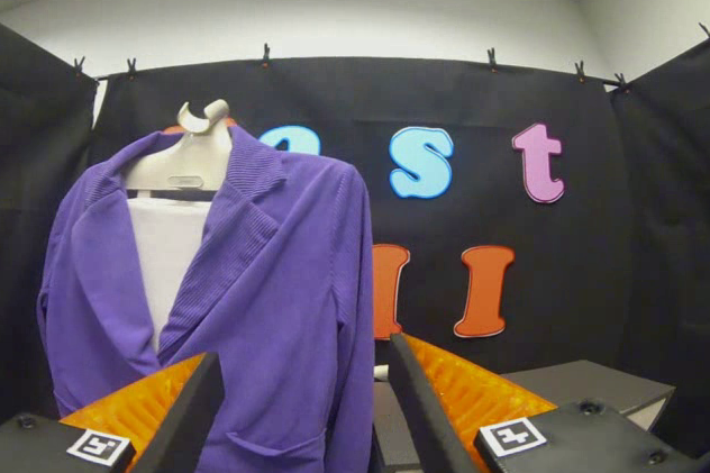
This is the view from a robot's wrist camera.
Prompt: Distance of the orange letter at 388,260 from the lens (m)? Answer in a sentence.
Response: The camera sees the orange letter at 388,260 at a depth of 1.030 m.

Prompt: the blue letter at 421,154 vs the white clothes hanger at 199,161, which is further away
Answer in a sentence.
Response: Between the blue letter at 421,154 and the white clothes hanger at 199,161, the one lying at greater depth is the blue letter.

